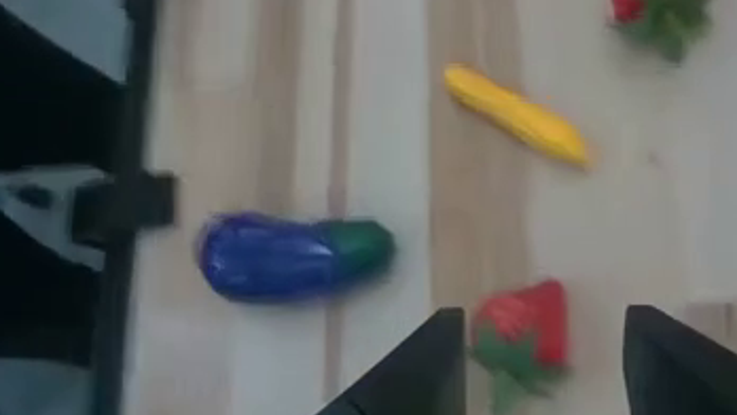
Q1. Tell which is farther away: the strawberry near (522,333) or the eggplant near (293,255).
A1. the eggplant

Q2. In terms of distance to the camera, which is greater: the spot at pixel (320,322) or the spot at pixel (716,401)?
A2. the spot at pixel (320,322)

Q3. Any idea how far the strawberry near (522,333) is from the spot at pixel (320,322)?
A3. 9.4 centimeters

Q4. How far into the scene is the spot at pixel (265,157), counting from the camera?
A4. 30.5 centimeters

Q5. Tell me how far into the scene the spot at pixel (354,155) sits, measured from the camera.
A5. 28.4 centimeters

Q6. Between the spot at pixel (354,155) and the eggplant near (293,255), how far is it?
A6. 5.2 centimeters

